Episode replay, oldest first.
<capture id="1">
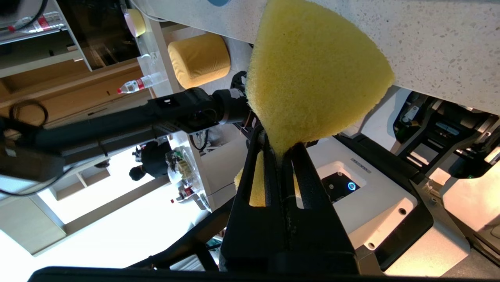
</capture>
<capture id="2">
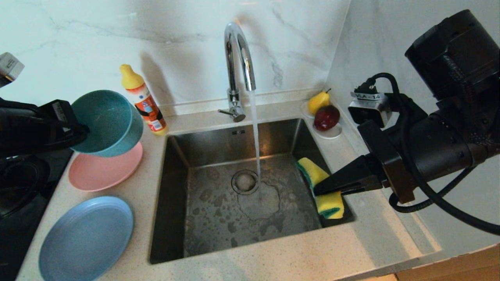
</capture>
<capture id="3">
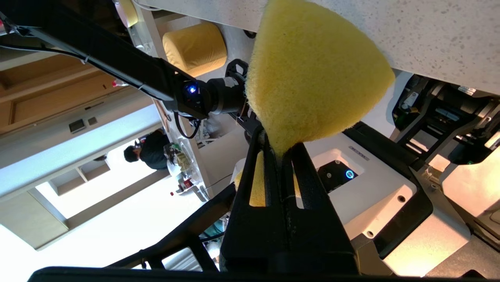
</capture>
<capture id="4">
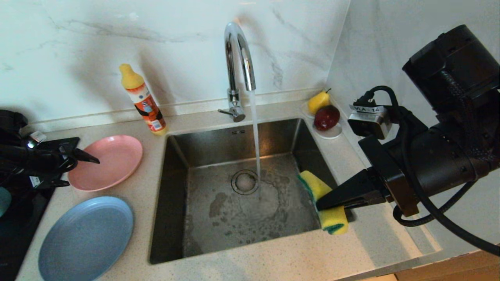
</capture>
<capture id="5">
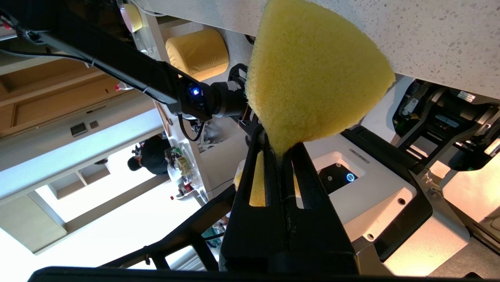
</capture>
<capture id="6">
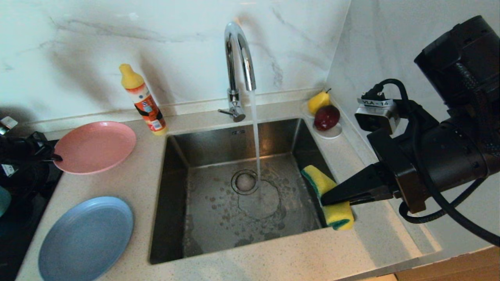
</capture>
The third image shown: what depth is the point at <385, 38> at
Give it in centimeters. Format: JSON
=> {"value_cm": 30.2}
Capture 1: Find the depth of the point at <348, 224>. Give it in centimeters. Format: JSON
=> {"value_cm": 32.1}
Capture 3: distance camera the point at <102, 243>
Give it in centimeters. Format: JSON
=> {"value_cm": 336.0}
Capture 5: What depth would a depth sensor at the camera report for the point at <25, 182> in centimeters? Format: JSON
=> {"value_cm": 290.1}
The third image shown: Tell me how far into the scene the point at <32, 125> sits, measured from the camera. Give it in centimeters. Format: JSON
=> {"value_cm": 306.7}
